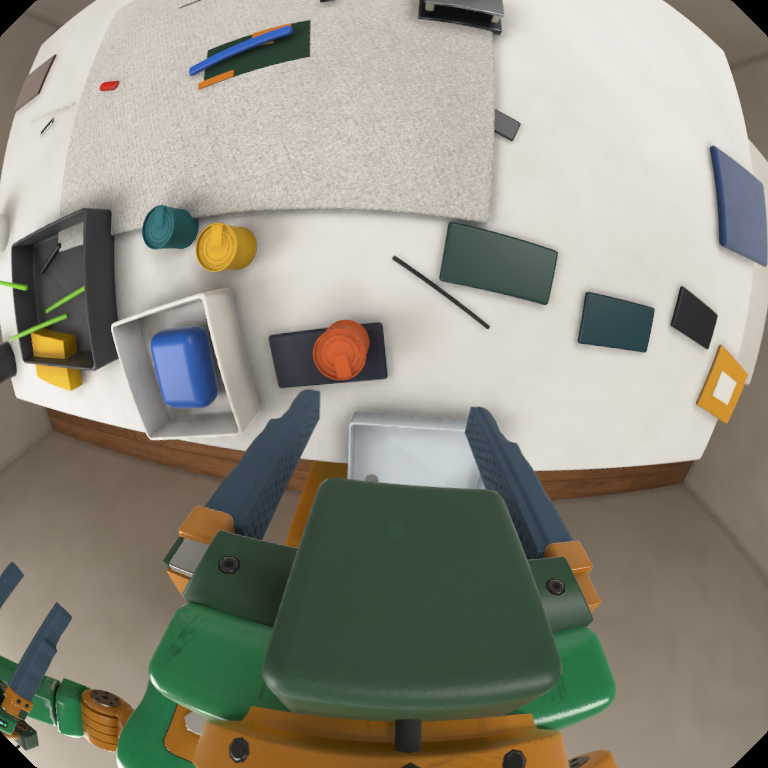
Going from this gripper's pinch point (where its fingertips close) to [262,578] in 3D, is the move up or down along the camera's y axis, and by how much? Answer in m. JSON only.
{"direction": "down", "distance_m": 0.022}

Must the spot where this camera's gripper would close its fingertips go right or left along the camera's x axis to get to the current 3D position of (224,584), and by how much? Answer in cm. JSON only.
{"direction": "left", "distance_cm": 3.6}

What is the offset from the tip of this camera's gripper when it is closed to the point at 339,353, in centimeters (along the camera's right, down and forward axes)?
(-4.7, -4.4, 12.0)

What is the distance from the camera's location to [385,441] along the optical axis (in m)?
0.383

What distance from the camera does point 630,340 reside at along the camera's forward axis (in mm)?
318

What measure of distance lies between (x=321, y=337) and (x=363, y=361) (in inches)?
1.77

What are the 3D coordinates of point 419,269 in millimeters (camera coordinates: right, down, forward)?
(37, -119, 308)

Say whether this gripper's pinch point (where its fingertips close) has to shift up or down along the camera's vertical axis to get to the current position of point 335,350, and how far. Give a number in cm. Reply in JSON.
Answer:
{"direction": "up", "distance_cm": 4.7}

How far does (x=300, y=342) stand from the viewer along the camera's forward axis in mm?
332

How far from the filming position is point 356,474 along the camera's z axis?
403 mm

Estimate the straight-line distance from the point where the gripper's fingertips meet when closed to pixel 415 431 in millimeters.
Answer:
216

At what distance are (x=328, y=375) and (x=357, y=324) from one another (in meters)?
0.064

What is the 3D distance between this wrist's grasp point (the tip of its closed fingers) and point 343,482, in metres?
0.121

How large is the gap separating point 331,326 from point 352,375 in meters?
0.057

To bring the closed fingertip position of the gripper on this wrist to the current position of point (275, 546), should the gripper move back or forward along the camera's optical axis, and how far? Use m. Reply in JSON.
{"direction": "back", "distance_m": 0.111}

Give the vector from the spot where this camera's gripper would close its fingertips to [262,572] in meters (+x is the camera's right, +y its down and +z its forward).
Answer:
(-0.029, 0.021, -0.118)

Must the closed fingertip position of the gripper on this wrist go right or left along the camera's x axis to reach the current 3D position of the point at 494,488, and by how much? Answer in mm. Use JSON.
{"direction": "right", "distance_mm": 37}

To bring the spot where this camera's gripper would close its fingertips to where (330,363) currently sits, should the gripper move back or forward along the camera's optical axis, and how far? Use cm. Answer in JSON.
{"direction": "forward", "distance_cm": 12.4}

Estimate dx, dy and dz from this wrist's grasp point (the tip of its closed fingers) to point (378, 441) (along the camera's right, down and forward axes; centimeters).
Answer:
(-1.2, 5.6, 21.5)

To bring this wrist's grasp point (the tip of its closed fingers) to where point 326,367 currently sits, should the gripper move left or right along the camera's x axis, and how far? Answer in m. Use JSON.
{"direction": "left", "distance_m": 0.060}
